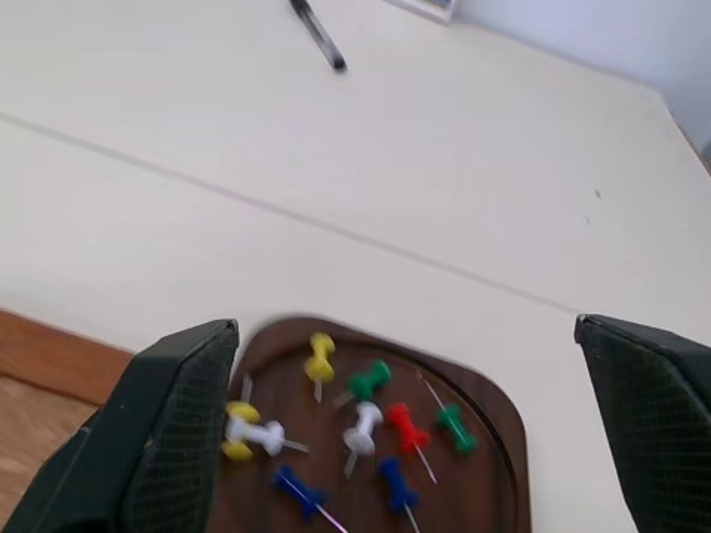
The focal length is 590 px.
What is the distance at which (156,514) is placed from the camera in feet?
0.205

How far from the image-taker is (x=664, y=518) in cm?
7.5

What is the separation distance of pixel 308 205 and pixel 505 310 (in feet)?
0.334

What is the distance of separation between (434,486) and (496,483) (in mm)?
20

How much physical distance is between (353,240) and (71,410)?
0.480ft

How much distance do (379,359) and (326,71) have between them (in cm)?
24.9

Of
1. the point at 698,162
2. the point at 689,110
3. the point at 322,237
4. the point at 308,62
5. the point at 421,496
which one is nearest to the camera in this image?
the point at 421,496

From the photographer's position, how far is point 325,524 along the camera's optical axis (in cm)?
15.4

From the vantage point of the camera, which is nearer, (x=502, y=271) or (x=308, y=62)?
(x=502, y=271)

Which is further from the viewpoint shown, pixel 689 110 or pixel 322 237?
pixel 689 110

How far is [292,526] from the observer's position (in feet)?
0.496

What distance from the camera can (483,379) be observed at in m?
0.206

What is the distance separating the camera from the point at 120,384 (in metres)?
0.072

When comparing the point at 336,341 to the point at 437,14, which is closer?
the point at 336,341

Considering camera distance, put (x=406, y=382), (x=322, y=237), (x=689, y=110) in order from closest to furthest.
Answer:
(x=406, y=382) → (x=322, y=237) → (x=689, y=110)

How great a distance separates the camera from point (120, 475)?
0.059 m

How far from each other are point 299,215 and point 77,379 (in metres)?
0.135

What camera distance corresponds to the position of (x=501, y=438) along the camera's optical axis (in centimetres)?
18.9

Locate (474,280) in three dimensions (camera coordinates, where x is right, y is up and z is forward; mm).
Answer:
(55, -7, 272)

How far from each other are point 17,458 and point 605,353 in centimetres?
12.8

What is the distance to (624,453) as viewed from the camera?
0.284 feet

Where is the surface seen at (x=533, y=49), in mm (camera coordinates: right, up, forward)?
(176, 214, 583)

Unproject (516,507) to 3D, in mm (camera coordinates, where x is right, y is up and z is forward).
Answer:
(48, -72, 172)
